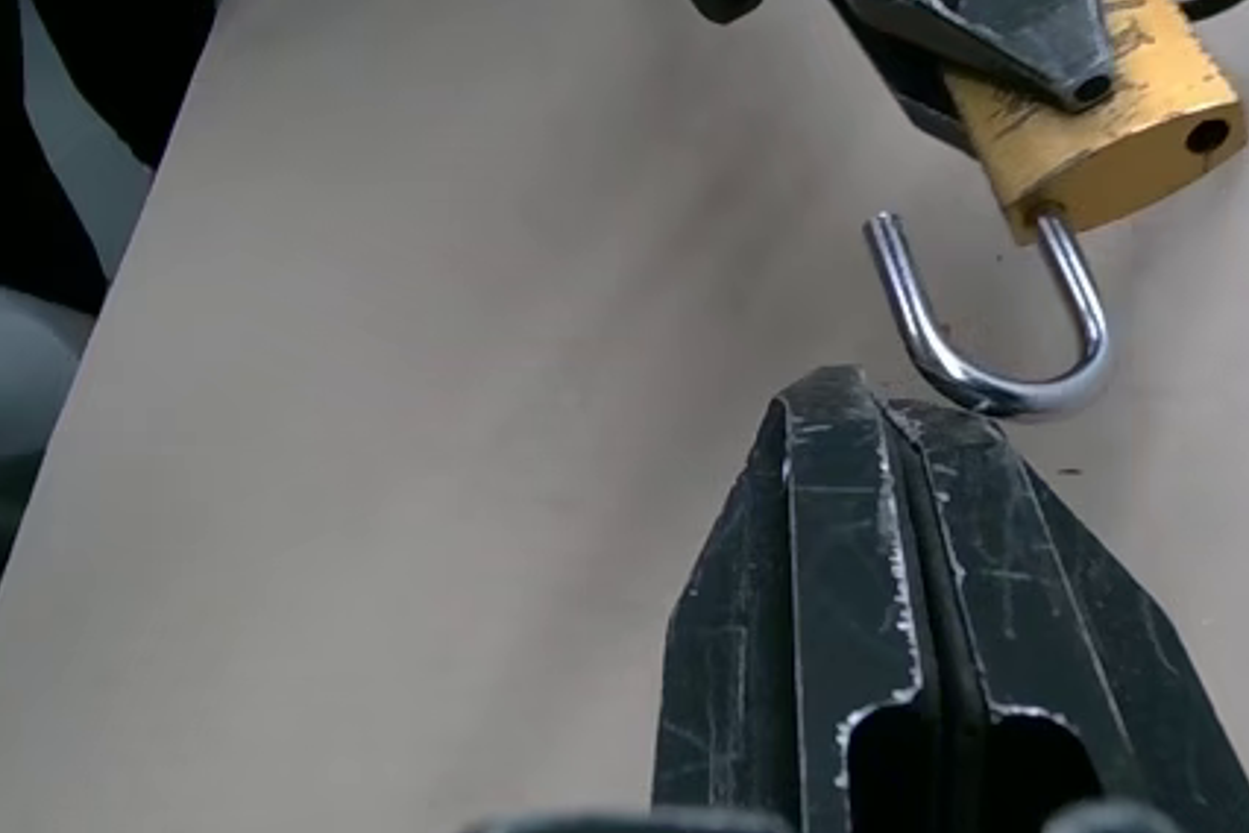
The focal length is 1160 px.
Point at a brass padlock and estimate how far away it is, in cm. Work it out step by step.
Position in the image: (1100, 162)
Edge pixels: (989, 181), (1201, 43)
Apparent size = √((1201 - 989)² + (181 - 43)²) = 253 px
True size ≈ 2.5 cm
Depth = focal length · true size / apparent size = 1160 · 2.5 / 253 = 11.5 cm
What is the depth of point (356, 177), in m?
0.252
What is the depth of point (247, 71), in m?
0.266
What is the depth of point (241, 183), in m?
0.247
